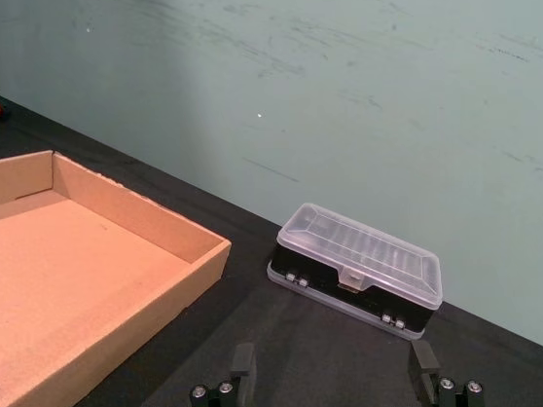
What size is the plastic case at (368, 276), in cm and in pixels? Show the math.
Real span ≈ 15.4 cm
Edge pixels: (276, 237), (440, 306)
Span in pixels = √((440 − 276)² + (306 − 237)²) = 178 px
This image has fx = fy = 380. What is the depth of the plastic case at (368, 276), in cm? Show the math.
Depth = focal length × real span / span in pixels = 380 × 15.4 / 178 = 32.9 cm
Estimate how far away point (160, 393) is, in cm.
22.8
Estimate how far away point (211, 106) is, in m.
0.736
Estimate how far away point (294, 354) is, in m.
0.292
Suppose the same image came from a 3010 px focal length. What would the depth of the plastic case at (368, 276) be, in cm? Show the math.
Depth = focal length × real span / span in pixels = 3010 × 15.4 / 178 = 260.4 cm
